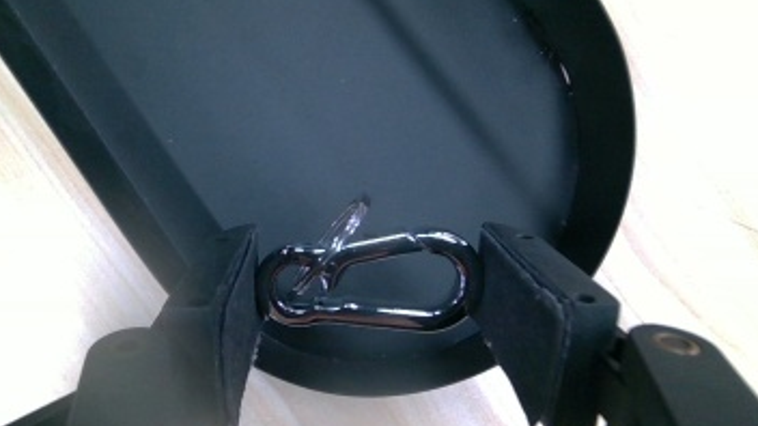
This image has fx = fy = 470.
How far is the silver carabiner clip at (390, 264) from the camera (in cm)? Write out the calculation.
Actual size ≈ 4.4 cm
Edge pixels: (266, 259), (479, 269)
Size in the image = √((479 − 266)² + (269 − 259)²) = 213 px
Distance from the camera = focal length × actual size / size in the image = 470 × 4.4 / 213 = 9.7 cm
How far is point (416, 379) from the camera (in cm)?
14.6
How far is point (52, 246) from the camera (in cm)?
16.6
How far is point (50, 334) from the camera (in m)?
0.17
